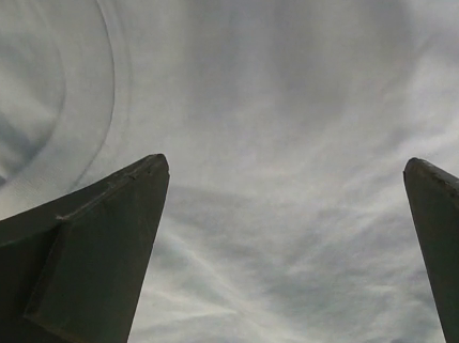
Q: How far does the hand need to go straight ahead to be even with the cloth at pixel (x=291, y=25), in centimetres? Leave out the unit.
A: 5.6
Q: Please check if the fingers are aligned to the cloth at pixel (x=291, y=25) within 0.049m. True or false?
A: True
